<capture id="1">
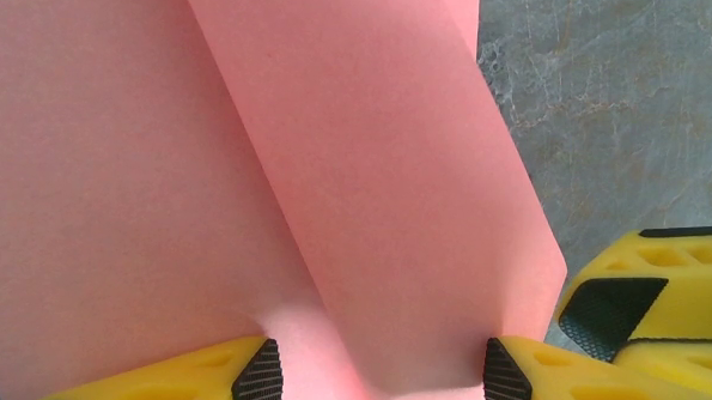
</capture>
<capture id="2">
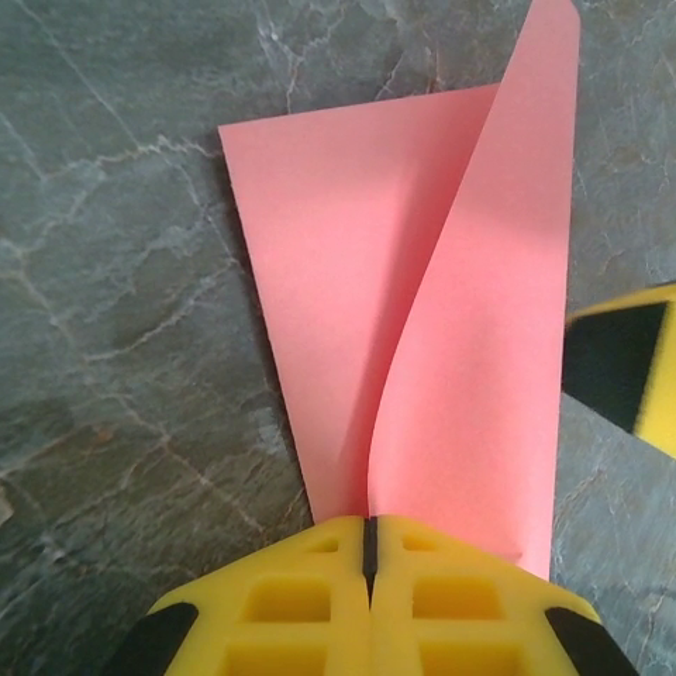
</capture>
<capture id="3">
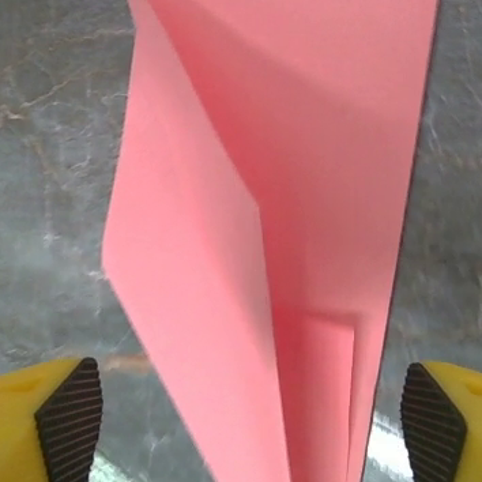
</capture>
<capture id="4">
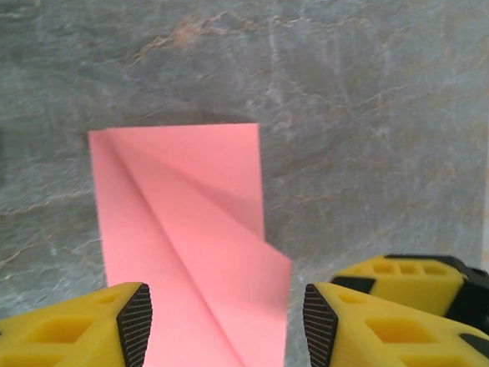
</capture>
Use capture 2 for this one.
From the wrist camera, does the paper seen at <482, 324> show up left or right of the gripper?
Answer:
right
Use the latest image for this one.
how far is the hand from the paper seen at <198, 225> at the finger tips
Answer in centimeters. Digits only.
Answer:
7.6
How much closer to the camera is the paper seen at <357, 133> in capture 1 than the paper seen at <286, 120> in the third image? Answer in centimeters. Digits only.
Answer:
5.9
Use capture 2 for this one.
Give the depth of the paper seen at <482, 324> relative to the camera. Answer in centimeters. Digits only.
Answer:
10.4
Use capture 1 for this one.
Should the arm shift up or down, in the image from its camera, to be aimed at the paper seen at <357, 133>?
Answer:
up
